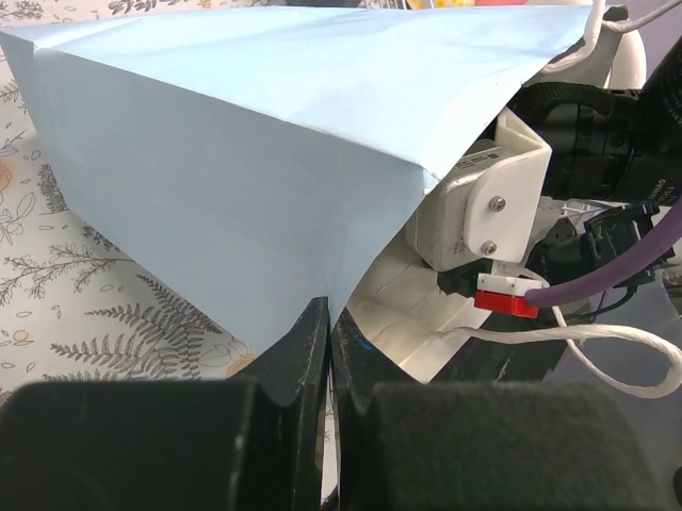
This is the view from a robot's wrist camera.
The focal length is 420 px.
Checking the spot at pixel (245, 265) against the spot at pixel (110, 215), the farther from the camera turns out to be the spot at pixel (110, 215).
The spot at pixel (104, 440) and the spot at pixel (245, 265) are 13.7 cm apart.
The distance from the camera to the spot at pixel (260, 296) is 16.9 cm.
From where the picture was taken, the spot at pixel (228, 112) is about 13.5 cm away.
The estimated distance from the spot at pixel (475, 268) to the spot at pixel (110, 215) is 20.5 cm.
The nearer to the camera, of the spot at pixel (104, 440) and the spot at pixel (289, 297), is the spot at pixel (104, 440).
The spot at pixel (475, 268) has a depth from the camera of 16.6 cm.
